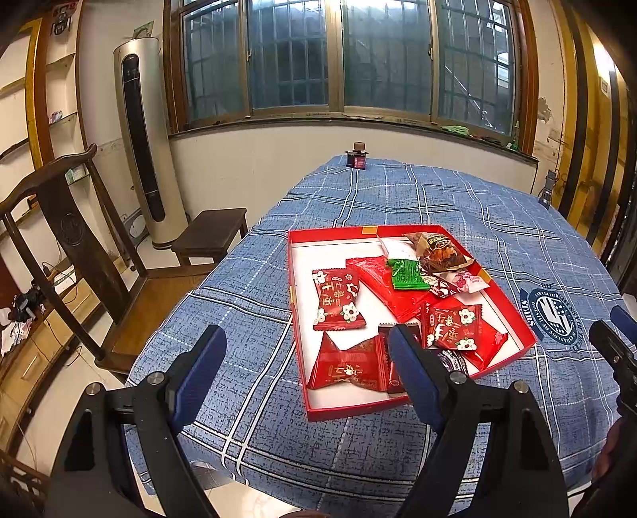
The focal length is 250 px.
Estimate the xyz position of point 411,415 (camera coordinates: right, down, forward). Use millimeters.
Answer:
(89, 131, 164)

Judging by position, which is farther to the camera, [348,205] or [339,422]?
[348,205]

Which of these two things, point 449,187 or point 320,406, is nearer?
point 320,406

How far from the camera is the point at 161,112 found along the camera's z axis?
1.356 m

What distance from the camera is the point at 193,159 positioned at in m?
1.739

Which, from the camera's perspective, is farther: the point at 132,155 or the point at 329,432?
the point at 132,155

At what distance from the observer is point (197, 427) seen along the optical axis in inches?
6.30

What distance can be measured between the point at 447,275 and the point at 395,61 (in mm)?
1597

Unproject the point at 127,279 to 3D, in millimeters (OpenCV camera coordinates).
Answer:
(-1387, 146, 1523)

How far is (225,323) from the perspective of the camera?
255mm

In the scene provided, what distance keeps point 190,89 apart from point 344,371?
234.5 cm

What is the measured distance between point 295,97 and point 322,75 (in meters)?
0.254

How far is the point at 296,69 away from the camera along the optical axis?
53.09 inches

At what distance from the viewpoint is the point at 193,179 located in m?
1.852

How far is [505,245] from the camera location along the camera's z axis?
0.351 m

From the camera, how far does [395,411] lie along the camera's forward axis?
0.170 metres

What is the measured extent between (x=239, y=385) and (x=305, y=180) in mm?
520
